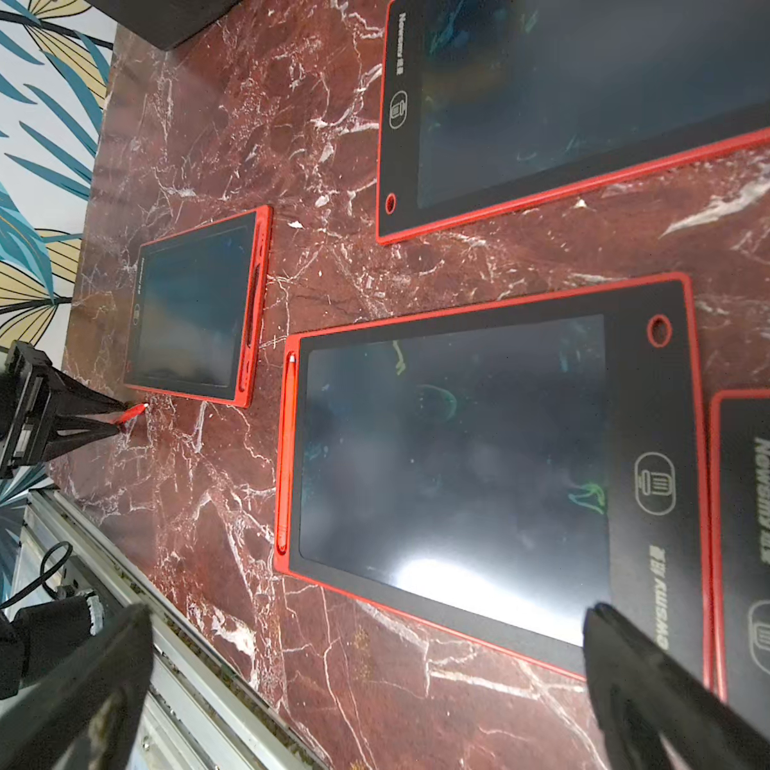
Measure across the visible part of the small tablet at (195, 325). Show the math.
Real size ~ 14.1 cm
Edges: (188, 396), (206, 225)
Size in the image = sqrt((206 - 188)**2 + (396 - 225)**2) = 172 px
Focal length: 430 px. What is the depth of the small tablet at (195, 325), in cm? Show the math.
Depth = focal length * real size / size in the image = 430 * 14.1 / 172 = 35.2 cm
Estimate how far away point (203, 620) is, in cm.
33.3
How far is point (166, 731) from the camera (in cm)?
34.0
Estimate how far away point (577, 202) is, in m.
0.188
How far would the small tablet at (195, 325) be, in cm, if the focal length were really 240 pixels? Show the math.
Depth = focal length * real size / size in the image = 240 * 14.1 / 172 = 19.7 cm
